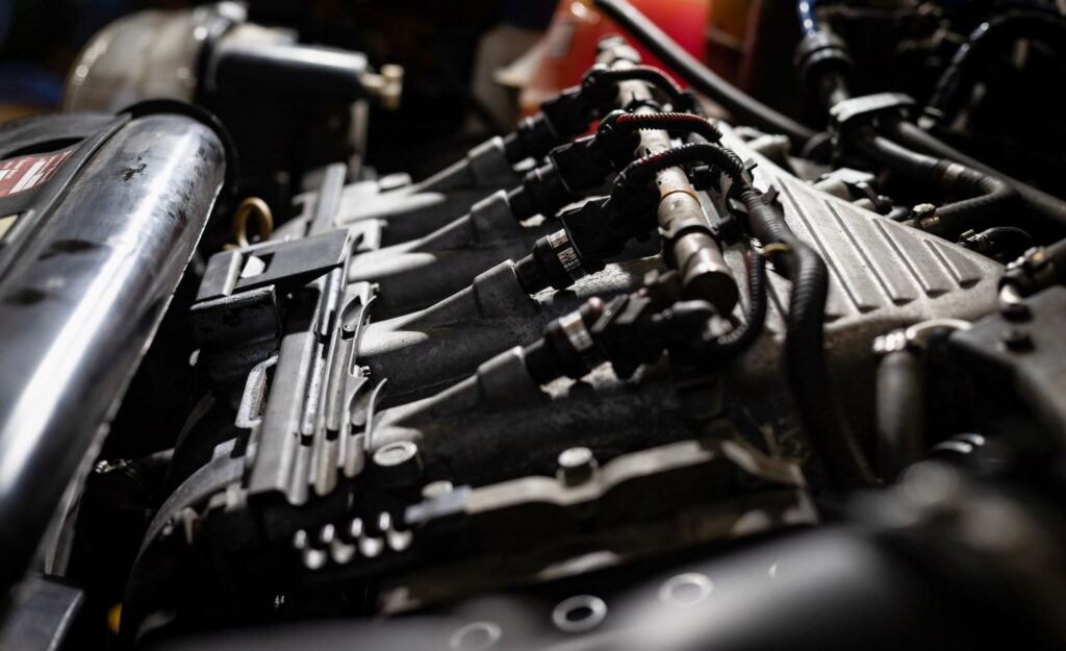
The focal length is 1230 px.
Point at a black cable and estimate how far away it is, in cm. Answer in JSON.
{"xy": [947, 179], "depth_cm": 80.2}
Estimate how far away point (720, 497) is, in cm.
57.2
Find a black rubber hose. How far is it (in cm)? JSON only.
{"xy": [810, 348], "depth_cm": 59.2}
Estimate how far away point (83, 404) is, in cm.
57.1
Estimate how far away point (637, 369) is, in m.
0.624
